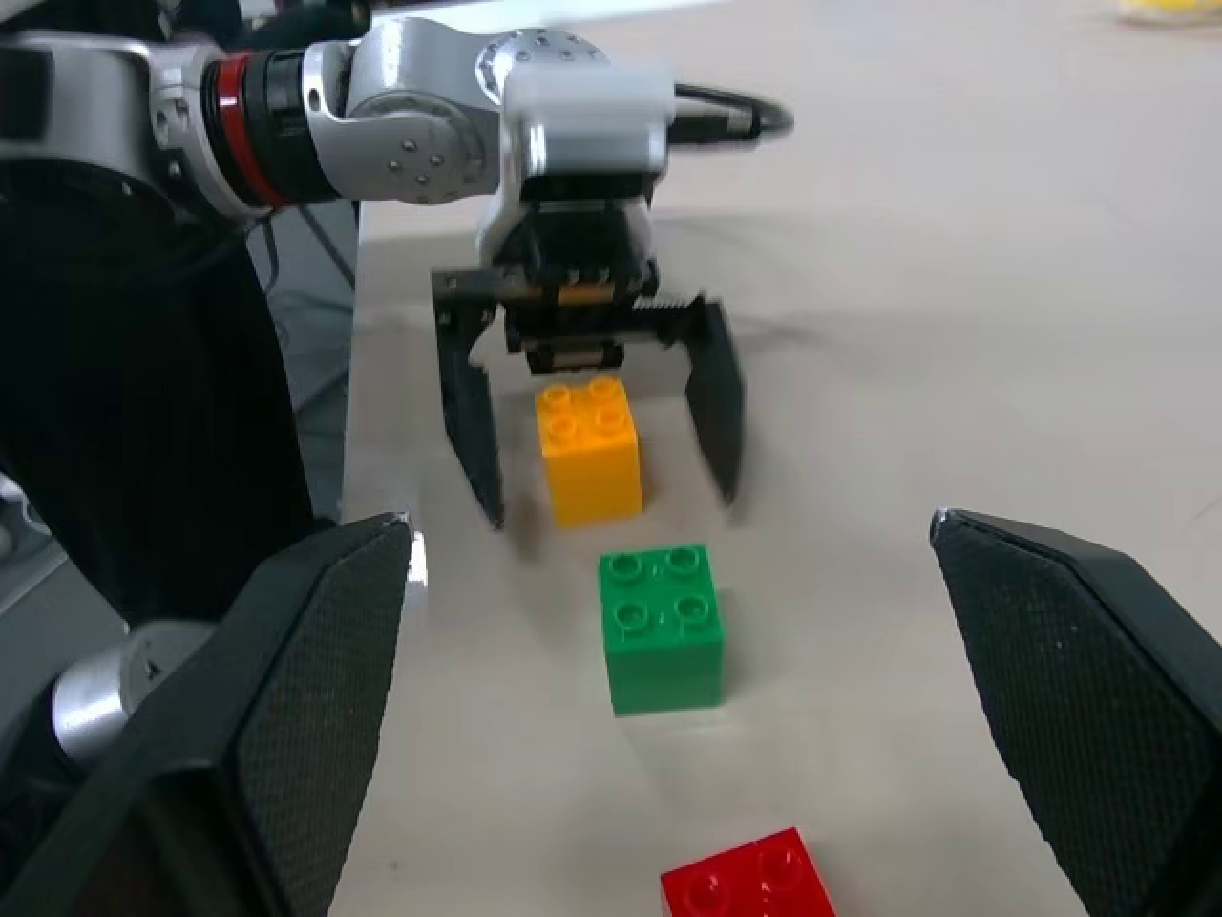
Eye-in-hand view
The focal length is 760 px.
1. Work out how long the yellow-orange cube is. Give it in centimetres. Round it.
5 cm
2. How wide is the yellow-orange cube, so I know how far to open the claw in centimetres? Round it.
3 cm
